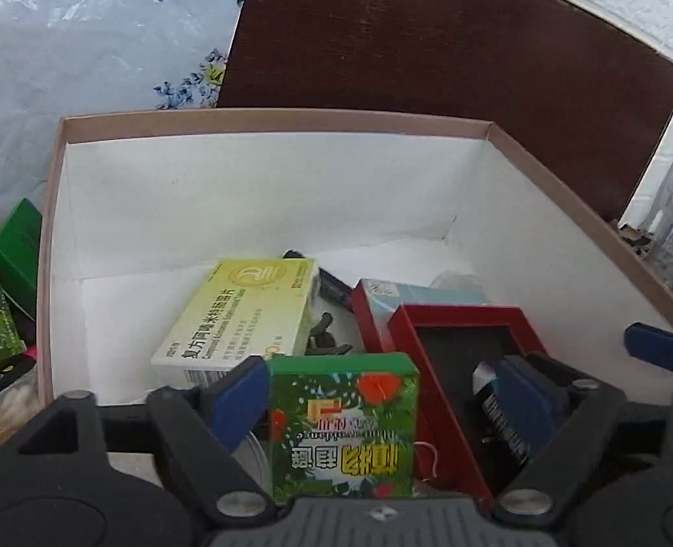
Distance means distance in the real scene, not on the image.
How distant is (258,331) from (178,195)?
4.16 inches

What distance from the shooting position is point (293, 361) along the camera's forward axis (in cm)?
19.0

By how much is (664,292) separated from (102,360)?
1.074 ft

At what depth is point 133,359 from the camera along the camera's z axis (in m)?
0.261

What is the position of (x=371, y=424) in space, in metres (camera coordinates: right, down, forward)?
(0.013, 0.062, 0.190)

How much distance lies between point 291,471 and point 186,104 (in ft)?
0.686

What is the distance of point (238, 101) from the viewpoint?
28.0 cm

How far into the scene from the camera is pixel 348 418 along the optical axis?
0.188m

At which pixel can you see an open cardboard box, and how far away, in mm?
(273, 122), 273 mm

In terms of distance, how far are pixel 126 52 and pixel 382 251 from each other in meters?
0.240

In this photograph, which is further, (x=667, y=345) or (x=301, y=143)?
(x=301, y=143)

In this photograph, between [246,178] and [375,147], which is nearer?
[246,178]

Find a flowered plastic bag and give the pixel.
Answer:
[33, 21]

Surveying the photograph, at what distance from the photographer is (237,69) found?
0.266 metres

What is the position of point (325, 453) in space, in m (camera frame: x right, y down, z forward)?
(-0.005, 0.072, 0.185)

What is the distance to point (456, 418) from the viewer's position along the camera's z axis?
221 mm

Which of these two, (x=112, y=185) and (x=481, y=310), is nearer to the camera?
(x=112, y=185)

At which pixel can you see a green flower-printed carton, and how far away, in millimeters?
(342, 431), 187 millimeters

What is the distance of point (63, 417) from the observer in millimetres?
86

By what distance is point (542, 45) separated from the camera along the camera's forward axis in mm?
327

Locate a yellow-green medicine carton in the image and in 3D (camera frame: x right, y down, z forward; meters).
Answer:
(241, 320), at (-0.048, 0.024, 0.239)

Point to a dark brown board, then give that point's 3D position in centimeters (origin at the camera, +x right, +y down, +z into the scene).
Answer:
(455, 54), at (8.2, -15.5, 30.9)
